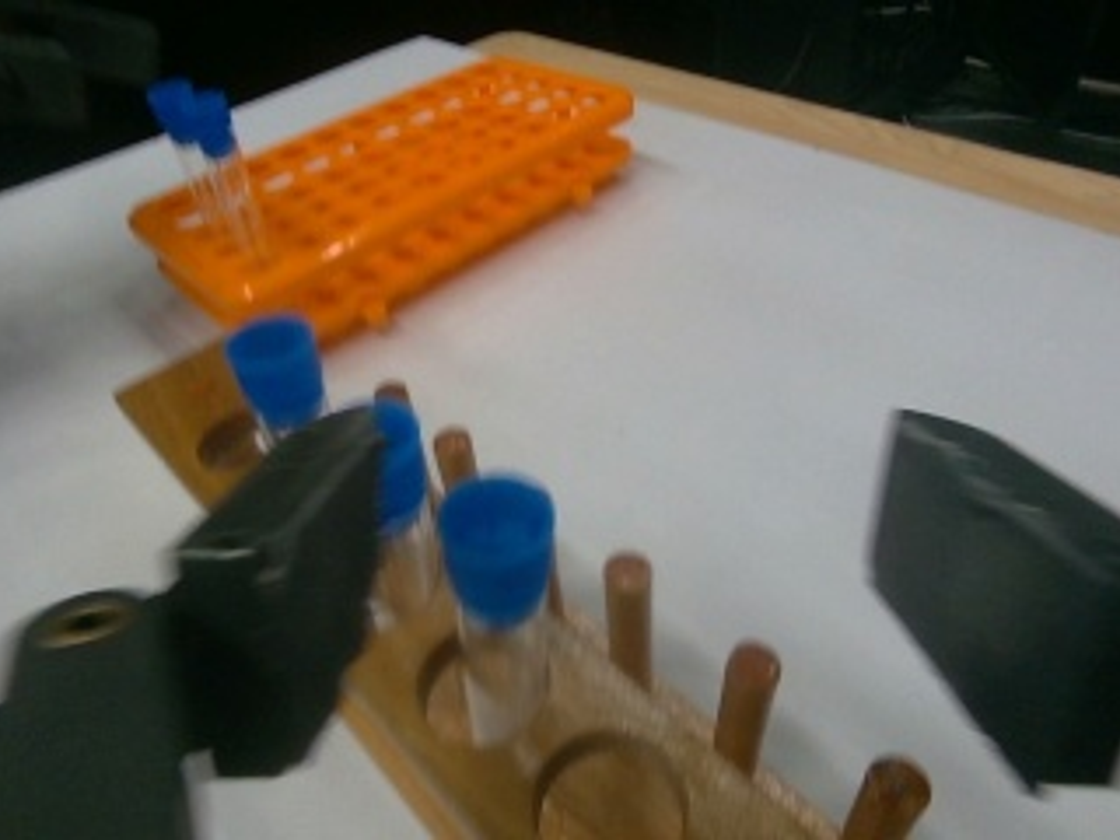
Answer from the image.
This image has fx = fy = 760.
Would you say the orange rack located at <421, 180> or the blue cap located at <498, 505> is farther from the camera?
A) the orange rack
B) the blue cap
A)
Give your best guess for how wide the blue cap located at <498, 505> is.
1.4 centimeters.
